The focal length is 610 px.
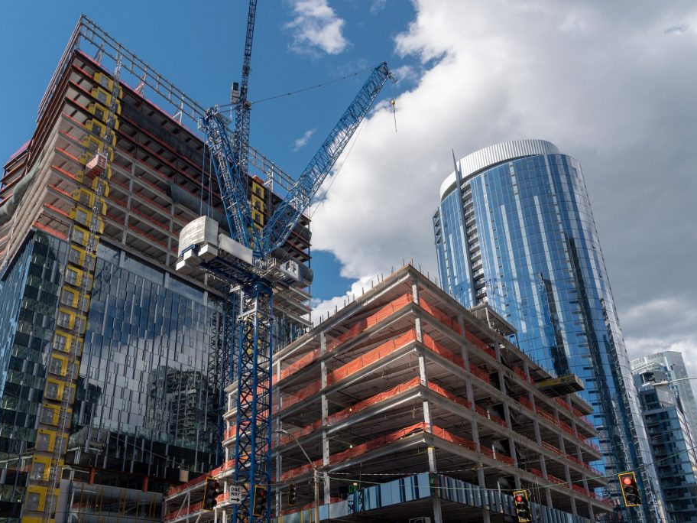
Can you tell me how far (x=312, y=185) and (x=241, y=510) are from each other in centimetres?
3869

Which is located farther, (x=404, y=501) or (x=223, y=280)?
(x=223, y=280)

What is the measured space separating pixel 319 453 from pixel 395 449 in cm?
1639

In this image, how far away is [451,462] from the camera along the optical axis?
5534cm

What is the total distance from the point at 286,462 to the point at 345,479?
56.0 feet

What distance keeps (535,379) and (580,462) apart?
37.0 ft

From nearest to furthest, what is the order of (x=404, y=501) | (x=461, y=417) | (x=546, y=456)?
(x=404, y=501) < (x=461, y=417) < (x=546, y=456)

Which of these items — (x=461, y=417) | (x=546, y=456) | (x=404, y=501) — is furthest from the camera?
(x=546, y=456)

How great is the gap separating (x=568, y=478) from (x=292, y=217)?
145 feet

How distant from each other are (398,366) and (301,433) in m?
12.4

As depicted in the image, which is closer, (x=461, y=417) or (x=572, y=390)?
(x=461, y=417)

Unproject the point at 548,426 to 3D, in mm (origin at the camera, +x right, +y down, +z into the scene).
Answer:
(22705, 18727, 70314)

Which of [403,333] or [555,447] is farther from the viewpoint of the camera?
[555,447]

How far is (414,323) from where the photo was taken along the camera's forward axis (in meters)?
55.8

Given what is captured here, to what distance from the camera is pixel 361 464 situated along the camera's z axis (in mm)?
54594

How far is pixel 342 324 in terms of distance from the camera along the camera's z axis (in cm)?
6244

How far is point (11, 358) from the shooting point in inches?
3042

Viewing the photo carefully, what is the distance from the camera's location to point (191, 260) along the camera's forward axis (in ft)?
215

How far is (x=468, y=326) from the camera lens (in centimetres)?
6422

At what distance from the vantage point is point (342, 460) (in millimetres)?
53593

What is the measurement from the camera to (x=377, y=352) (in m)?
55.4

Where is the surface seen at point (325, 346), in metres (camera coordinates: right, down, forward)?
(-2.31, 8.70, 62.69)

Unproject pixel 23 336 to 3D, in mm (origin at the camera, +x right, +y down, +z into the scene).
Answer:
(-42268, 9787, 79093)
